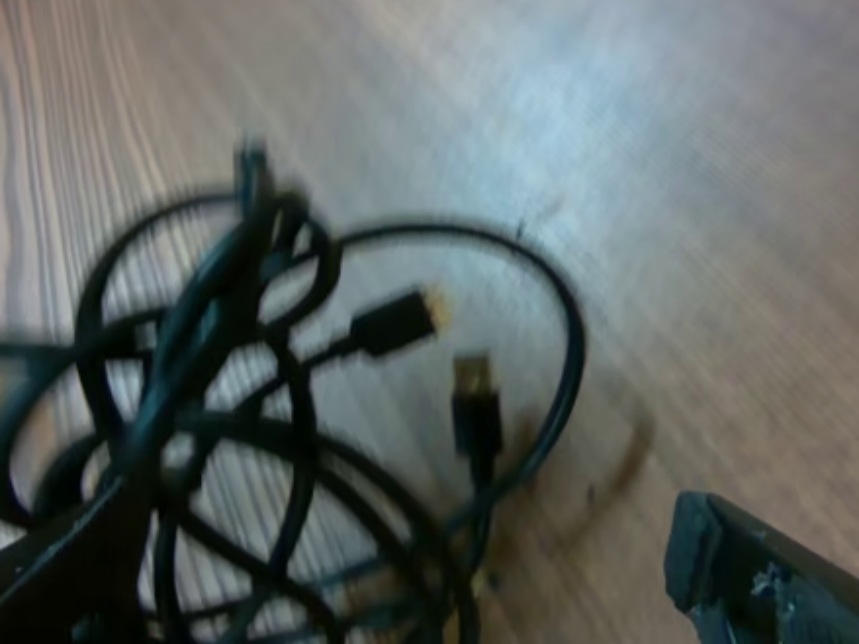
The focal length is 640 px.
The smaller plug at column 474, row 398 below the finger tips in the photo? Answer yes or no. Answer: No.
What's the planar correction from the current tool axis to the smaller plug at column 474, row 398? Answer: Right: 1.8 centimetres, down: 4.0 centimetres.
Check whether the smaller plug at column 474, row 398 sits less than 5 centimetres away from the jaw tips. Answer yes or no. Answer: No.
